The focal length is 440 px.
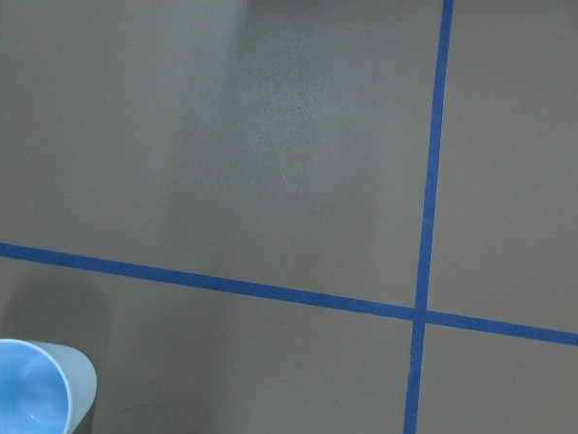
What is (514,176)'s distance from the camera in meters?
0.394

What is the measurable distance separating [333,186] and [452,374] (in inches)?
6.99

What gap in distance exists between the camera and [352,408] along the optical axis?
34.0cm

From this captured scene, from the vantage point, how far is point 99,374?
0.323 meters

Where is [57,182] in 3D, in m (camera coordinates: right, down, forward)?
(-0.180, -0.027, 0.345)

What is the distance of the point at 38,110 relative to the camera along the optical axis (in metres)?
0.353

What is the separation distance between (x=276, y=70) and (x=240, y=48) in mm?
37

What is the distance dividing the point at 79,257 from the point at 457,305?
30.1cm

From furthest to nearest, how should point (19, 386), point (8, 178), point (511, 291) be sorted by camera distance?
1. point (511, 291)
2. point (8, 178)
3. point (19, 386)

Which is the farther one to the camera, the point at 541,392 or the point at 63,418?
the point at 541,392

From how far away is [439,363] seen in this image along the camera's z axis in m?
0.355

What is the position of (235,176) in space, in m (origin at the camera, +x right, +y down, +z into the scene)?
(-0.044, -0.033, 0.363)

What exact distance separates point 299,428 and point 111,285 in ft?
0.581

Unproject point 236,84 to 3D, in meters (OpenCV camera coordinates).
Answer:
(-0.045, -0.113, 0.378)

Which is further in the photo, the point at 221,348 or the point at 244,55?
the point at 244,55

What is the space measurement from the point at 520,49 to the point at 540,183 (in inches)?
5.16

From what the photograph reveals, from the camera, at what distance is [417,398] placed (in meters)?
0.348

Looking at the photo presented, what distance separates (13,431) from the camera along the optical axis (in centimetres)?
29.2

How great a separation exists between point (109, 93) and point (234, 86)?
0.336 feet

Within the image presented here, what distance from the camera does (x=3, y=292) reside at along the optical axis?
1.067 ft

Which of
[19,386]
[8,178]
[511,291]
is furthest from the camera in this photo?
[511,291]

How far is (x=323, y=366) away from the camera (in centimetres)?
34.3

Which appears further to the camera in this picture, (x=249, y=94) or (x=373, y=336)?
(x=249, y=94)
